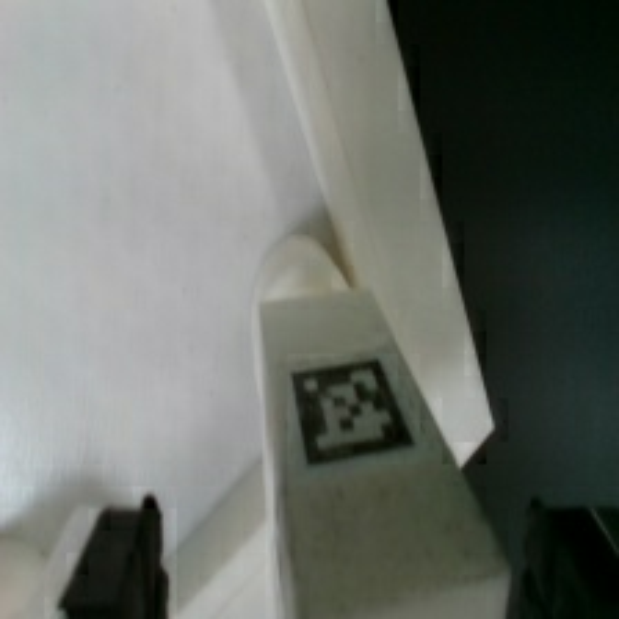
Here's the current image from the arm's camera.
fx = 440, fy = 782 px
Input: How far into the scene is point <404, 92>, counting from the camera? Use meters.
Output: 0.121 m
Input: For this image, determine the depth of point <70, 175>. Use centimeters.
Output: 13.4 cm
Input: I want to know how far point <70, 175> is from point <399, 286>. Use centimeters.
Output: 10.1 cm
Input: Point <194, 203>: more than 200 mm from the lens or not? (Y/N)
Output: N
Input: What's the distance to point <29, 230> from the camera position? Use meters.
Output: 0.134 m
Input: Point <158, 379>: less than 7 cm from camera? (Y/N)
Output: N
